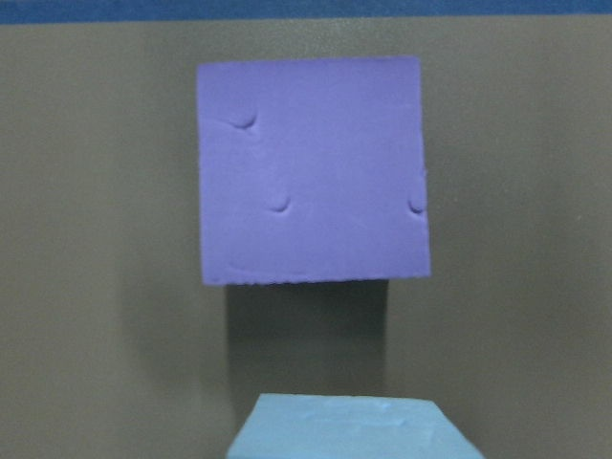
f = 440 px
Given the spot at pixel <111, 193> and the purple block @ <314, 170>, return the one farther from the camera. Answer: spot at pixel <111, 193>
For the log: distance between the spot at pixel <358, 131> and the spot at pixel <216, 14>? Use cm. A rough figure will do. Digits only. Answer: 10
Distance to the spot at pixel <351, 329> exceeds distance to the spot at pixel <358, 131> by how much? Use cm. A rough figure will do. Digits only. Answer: 6
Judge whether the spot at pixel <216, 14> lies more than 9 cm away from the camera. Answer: yes
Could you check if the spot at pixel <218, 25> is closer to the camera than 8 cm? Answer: no
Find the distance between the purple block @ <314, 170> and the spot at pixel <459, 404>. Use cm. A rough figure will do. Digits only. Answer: 12
